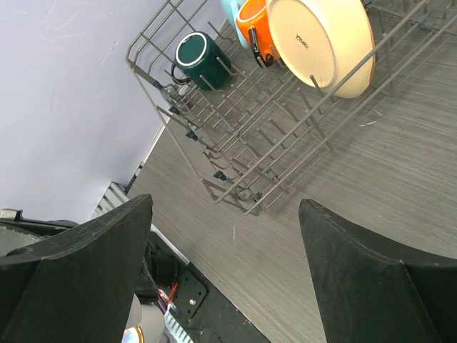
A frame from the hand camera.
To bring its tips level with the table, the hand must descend 32.5 centimeters.
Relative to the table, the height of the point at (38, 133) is 21.2 centimeters.
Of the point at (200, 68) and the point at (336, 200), the point at (336, 200) is lower.
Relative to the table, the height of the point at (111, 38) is 17.8 centimeters.
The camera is 45.0 centimeters above the table.
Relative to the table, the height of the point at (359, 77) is 12.8 centimeters.
